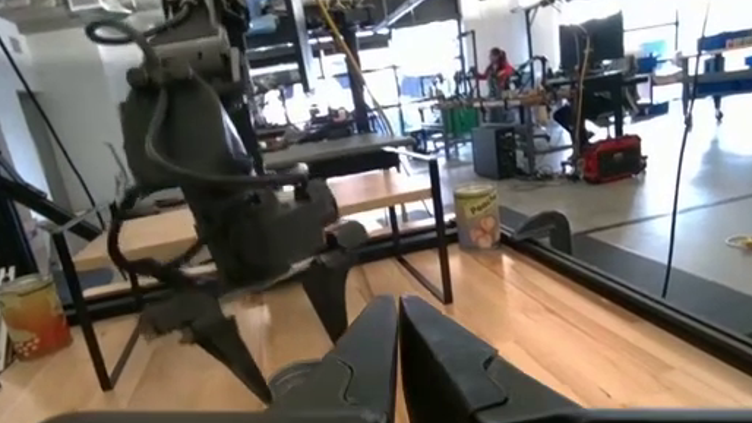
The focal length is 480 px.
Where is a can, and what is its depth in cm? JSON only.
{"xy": [29, 302], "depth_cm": 60.4}
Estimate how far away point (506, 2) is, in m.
4.822
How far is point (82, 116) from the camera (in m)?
4.708
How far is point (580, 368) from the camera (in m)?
0.420
